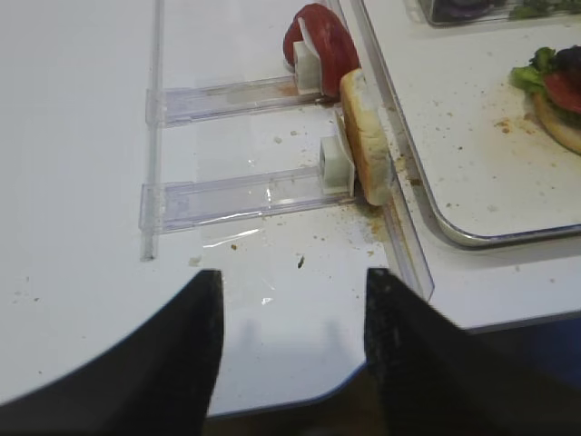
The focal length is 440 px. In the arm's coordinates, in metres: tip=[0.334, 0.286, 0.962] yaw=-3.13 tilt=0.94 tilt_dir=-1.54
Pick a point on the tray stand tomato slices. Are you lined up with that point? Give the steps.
Tray stand tomato slices: at (322, 37)
Going straight down, the gripper lands at: (300, 396)
Error right in the picture ≈ 0.023 m
Error up in the picture ≈ 0.245 m
Picture right, in the arm's axes = (cos(yaw), sin(yaw)) = (cos(-3.13), sin(-3.13)) = (-1.000, -0.012)
Picture up, in the arm's axes = (-sin(yaw), cos(yaw)) = (0.012, -1.000)
Move = error right * picture right + error up * picture up = 0.023 * (-1.000, -0.012) + 0.245 * (0.012, -1.000) = (-0.020, -0.245) m
New position = tip + move = (0.334, 0.286) + (-0.020, -0.245) = (0.314, 0.041) m
Length of the move = sqrt((-0.020)^2 + (-0.245)^2) = 0.246 m
Lined up (within 0.02 m)? 0.246 >= 0.02, so no
